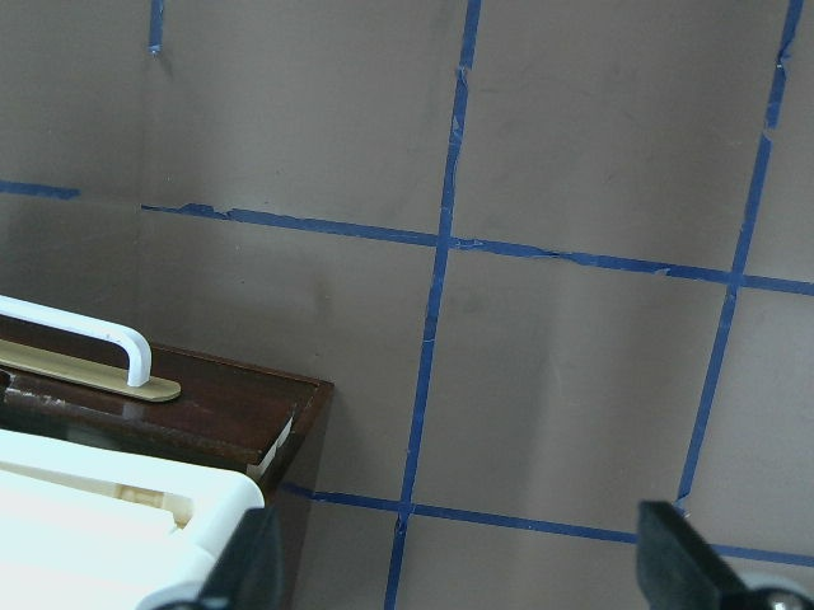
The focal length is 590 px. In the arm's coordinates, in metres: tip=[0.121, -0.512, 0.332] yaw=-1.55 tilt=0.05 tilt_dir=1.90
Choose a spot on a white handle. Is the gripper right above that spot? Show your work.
White handle: pixel (74, 323)
Spot straight below the gripper: (442, 324)
Error right in the picture: about -0.212 m
Error up in the picture: about 0.029 m
Picture right, in the arm's axes = (cos(yaw), sin(yaw)) = (cos(-1.55), sin(-1.55)) = (0.021, -1.000)
Picture up, in the arm's axes = (-sin(yaw), cos(yaw)) = (1.000, 0.021)
Move = error right * picture right + error up * picture up = -0.212 * (0.021, -1.000) + 0.029 * (1.000, 0.021) = (0.025, 0.213) m
Goal = tip + move = (0.121, -0.512) + (0.025, 0.213) = (0.146, -0.299) m
Length of the move = sqrt(0.025^2 + 0.213^2) = 0.214 m
Lined up (within 0.02 m)? 0.214 >= 0.02, so no
